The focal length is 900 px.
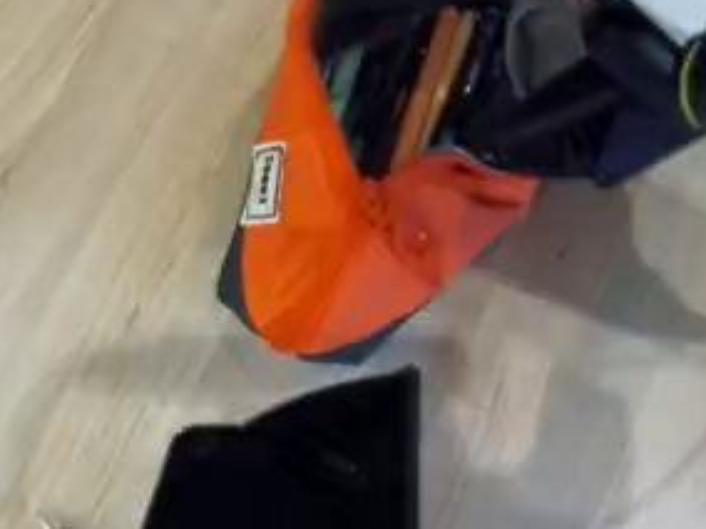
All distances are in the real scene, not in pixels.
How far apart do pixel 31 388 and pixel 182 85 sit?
160mm

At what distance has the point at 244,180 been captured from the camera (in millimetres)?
445

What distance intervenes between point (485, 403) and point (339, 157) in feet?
0.48

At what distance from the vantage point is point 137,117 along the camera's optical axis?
1.471 feet

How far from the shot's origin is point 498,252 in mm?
443

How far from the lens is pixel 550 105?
1.136 ft

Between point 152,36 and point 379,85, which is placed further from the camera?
point 152,36

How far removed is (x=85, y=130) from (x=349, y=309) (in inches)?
6.58

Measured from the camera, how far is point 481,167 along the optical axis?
15.18 inches

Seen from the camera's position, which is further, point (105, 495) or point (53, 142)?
point (53, 142)

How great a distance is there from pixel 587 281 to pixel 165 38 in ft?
0.78

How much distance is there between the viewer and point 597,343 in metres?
0.44

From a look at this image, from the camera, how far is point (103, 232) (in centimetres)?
43.7

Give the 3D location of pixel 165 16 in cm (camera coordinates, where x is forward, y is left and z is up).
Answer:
(45.9, 9.0, 12.0)

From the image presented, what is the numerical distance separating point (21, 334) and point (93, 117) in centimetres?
10.7

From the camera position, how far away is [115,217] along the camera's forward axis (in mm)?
439

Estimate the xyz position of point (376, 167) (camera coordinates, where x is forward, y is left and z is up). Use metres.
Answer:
(0.414, -0.011, 0.044)

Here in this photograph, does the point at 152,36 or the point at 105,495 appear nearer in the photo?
the point at 105,495

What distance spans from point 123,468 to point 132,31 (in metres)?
0.21

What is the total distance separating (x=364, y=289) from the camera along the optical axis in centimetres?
36.5

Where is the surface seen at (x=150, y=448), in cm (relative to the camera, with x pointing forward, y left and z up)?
(41.9, 9.2, -8.5)
